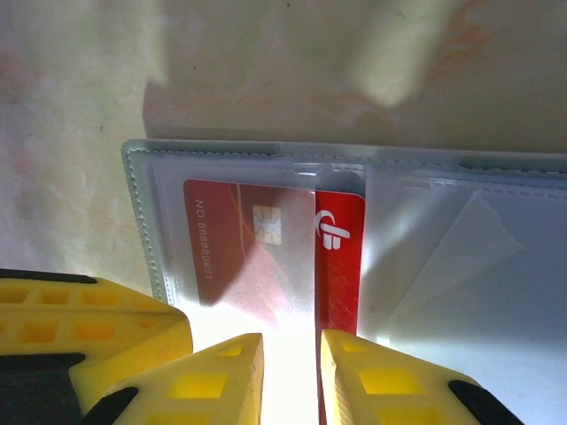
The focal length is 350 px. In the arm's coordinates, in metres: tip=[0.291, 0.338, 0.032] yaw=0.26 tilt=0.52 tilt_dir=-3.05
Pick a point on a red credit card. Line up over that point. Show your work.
Red credit card: at (339, 258)
Spot straight below the gripper: (309, 325)
Offset right in the picture ≈ 0.008 m
Offset up in the picture ≈ 0.024 m
Picture right, in the arm's axes = (cos(yaw), sin(yaw)) = (cos(0.26), sin(0.26)) = (0.966, 0.257)
Picture up, in the arm's axes = (-sin(yaw), cos(yaw)) = (-0.257, 0.966)
Move = offset right · picture right + offset up · picture up = 0.008 · (0.966, 0.257) + 0.024 · (-0.257, 0.966) = (0.002, 0.025) m
Target = tip + move = (0.291, 0.338) + (0.002, 0.025) = (0.293, 0.363) m
Distance to move = √(0.002² + 0.025²) = 0.025 m
Lined up already (within 0.02 m)? 0.025 ≥ 0.02, so no
